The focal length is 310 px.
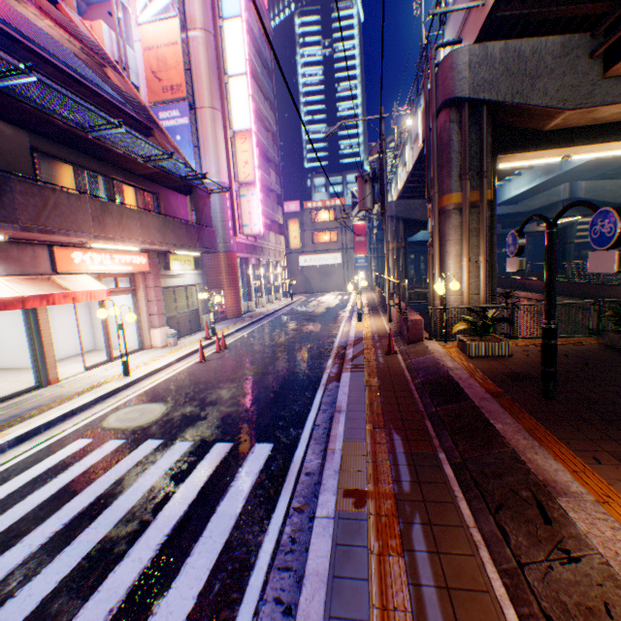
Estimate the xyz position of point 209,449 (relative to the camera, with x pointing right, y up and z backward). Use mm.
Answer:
(-1814, -2491, -5555)

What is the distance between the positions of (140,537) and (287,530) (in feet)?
5.87

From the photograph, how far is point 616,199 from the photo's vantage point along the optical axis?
1097 inches

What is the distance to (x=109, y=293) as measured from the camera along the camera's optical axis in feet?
32.6

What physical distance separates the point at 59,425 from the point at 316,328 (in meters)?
11.5

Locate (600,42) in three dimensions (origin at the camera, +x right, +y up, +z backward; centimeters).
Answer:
(826, 766, -886)

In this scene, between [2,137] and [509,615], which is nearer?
[509,615]

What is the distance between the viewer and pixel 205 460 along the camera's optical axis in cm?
524

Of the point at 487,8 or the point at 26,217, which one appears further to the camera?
the point at 487,8

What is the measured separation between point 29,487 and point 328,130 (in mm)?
77197

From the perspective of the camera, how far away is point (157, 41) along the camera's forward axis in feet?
61.1

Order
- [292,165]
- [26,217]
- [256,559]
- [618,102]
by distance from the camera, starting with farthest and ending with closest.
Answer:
1. [292,165]
2. [618,102]
3. [26,217]
4. [256,559]

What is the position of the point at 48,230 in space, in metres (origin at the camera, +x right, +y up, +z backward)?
(-6.59, 2.01, -7.79)

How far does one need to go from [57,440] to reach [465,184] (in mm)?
12798

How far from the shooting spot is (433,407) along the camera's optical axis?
237 inches

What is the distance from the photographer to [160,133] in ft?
51.9

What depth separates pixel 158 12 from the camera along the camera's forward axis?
1839 centimetres

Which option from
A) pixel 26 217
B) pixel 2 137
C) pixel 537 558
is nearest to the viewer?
pixel 537 558

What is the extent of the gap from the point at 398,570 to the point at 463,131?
37.9 ft

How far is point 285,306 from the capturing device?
27.9m

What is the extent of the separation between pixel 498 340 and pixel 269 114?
105 ft

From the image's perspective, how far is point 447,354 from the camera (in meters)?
8.75

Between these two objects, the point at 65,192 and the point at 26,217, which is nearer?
the point at 26,217
